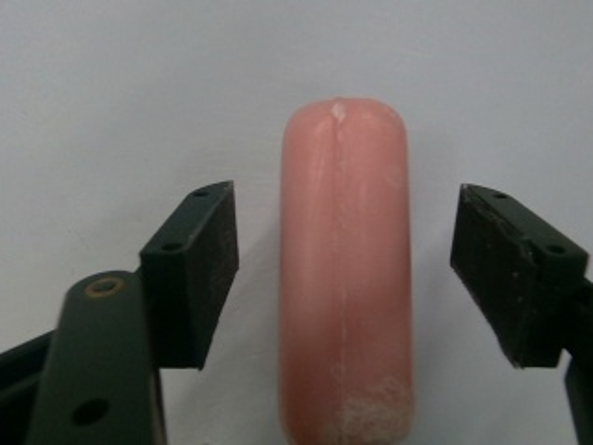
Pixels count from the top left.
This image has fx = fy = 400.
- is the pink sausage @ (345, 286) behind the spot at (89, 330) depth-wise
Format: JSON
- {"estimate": true}
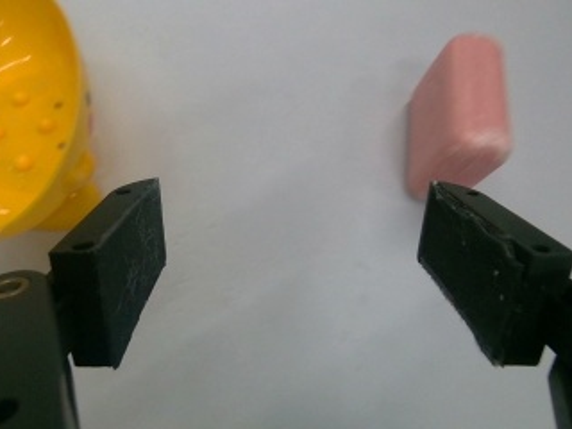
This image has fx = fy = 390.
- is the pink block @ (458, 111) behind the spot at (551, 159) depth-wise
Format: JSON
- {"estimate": false}
